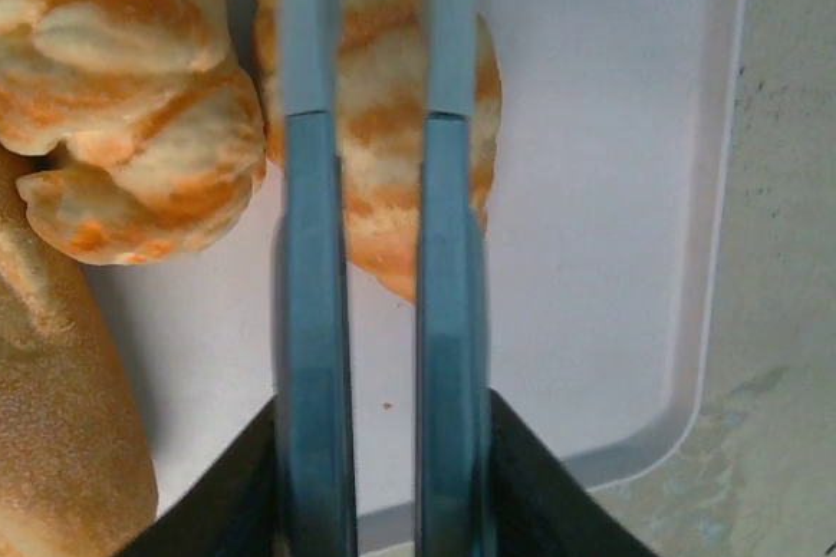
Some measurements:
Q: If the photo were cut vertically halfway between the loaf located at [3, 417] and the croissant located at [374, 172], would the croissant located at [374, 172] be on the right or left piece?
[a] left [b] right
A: b
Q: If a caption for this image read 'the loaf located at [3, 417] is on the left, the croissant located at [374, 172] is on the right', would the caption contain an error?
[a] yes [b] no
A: b
